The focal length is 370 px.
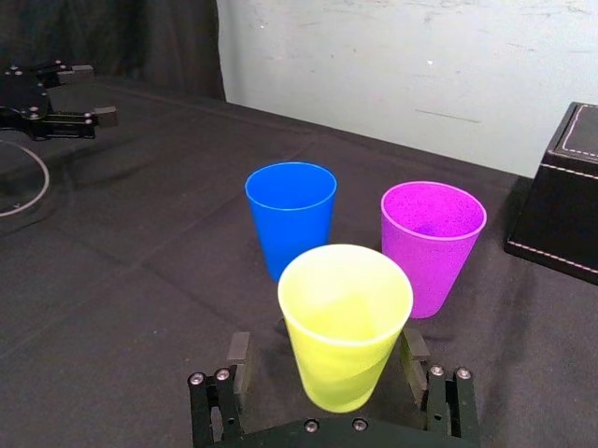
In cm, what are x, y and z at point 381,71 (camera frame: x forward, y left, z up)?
(71.8, -15.4, 31.1)

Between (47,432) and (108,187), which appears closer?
(47,432)

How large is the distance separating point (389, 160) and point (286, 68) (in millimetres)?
515

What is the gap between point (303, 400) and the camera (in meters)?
0.216

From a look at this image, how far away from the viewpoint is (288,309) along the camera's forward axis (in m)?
0.175

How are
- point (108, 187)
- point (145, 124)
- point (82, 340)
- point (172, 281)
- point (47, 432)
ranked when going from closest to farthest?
point (47, 432), point (82, 340), point (172, 281), point (108, 187), point (145, 124)

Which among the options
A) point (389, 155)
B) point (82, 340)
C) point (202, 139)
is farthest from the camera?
point (202, 139)

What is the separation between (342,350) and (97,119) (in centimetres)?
33.4

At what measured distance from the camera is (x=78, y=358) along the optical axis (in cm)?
24.1

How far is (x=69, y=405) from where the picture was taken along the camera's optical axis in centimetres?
21.6

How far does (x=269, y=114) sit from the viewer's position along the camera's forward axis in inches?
22.97

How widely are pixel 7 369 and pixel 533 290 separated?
0.374 meters

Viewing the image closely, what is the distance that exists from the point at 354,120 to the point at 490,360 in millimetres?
663

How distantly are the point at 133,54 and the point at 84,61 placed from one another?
106 mm

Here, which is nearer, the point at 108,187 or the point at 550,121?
the point at 108,187

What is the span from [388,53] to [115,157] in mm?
518

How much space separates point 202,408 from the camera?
143 millimetres

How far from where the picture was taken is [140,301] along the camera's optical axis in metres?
0.280

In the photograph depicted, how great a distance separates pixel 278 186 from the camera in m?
0.288

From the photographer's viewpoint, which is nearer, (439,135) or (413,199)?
(413,199)

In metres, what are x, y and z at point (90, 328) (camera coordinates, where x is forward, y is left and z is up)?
(0.260, 0.151, -0.070)

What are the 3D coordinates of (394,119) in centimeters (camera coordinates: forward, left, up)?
(75.3, -18.8, 22.6)

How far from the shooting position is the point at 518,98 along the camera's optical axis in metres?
0.600
